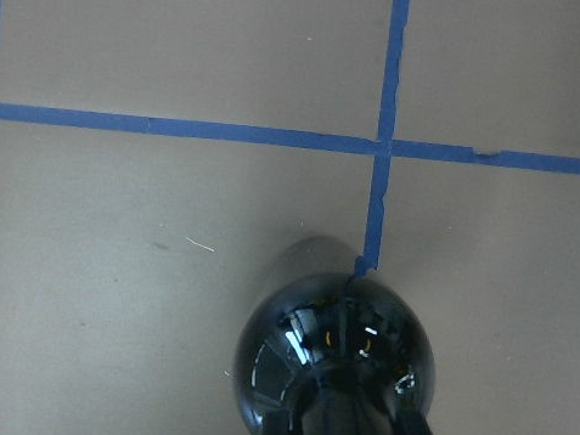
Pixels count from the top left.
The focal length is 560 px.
(1) From the camera's point of view, is point (106, 181) more than 71 cm away?
Solution: No.
(2) What's the camera's distance to point (167, 164)?
Solution: Approx. 34.6 cm.
(3) Depth to point (528, 305), please.
Solution: Approx. 34.7 cm.
(4) What distance separates point (529, 83) from point (476, 239)?
Solution: Approx. 9.9 cm.
